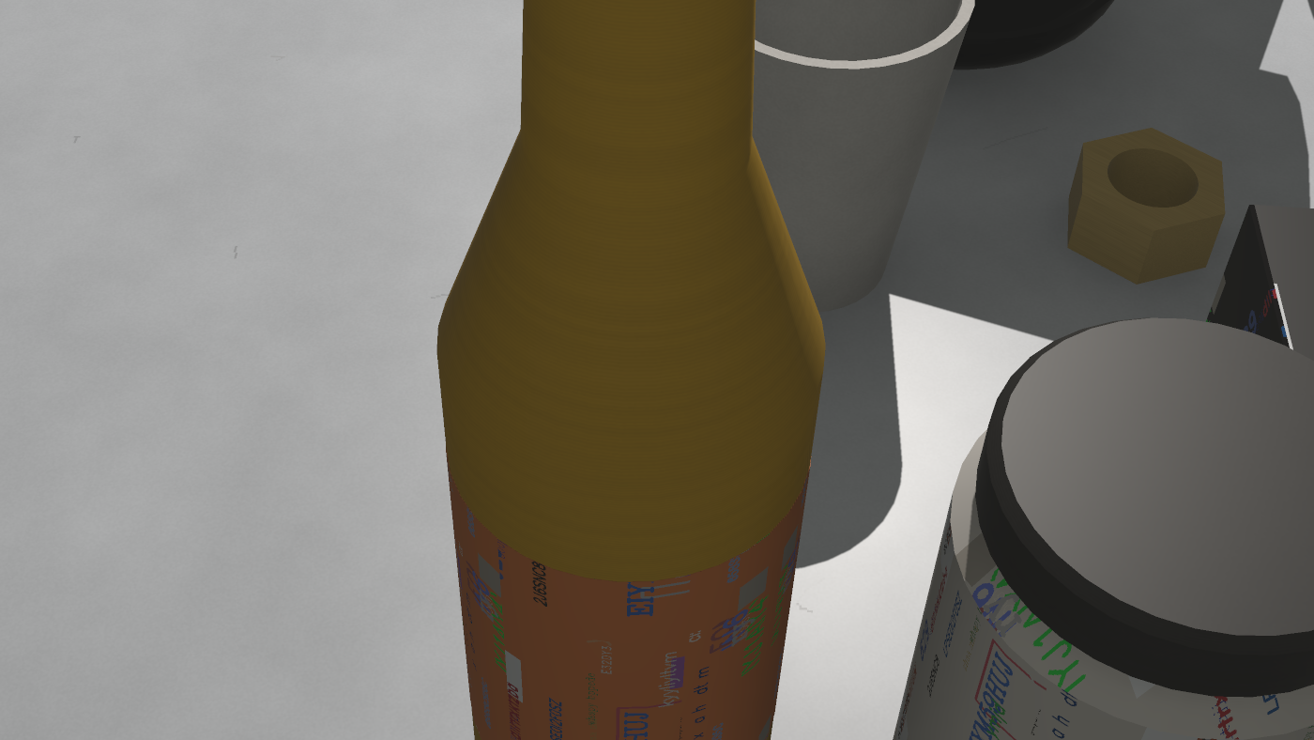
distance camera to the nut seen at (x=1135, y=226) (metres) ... 0.465
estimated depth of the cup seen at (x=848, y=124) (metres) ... 0.408
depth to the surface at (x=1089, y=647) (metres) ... 0.257
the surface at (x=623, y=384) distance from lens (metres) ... 0.238
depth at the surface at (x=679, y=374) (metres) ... 0.239
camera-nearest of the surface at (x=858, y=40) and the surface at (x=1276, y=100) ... surface at (x=858, y=40)
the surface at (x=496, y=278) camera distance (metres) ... 0.242
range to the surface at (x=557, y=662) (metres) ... 0.282
